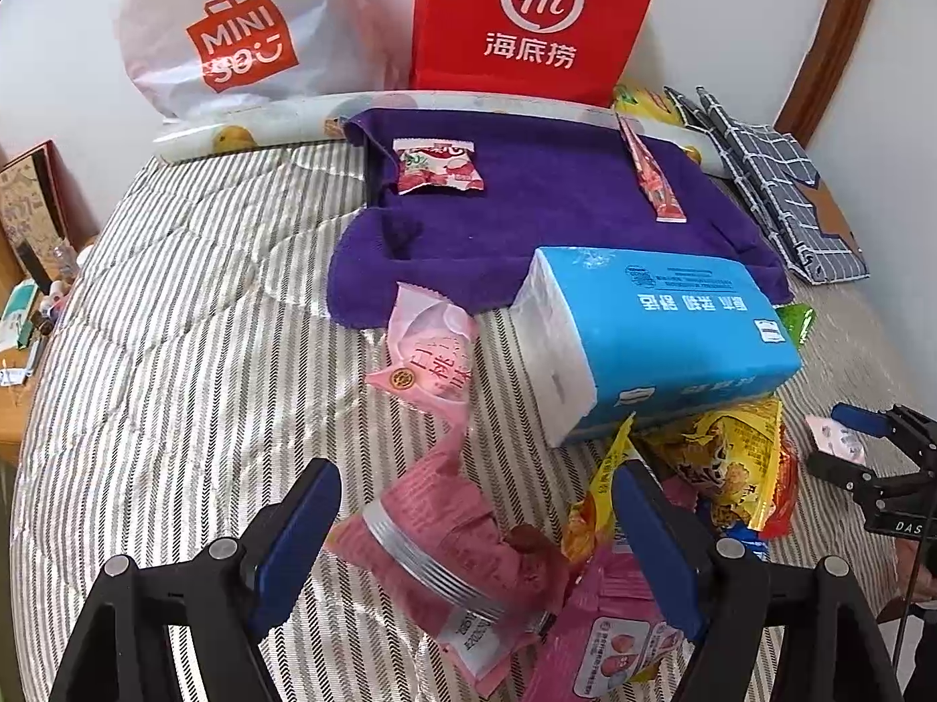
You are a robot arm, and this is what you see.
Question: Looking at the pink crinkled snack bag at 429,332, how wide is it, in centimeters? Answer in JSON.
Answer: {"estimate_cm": 4.3}

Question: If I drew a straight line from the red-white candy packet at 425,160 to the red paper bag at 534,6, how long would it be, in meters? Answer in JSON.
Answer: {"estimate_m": 0.215}

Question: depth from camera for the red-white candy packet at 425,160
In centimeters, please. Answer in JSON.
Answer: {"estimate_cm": 28.2}

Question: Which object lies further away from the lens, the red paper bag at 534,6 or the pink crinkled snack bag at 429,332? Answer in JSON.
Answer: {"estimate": "red paper bag"}

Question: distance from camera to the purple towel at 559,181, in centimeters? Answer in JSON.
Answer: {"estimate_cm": 33.1}

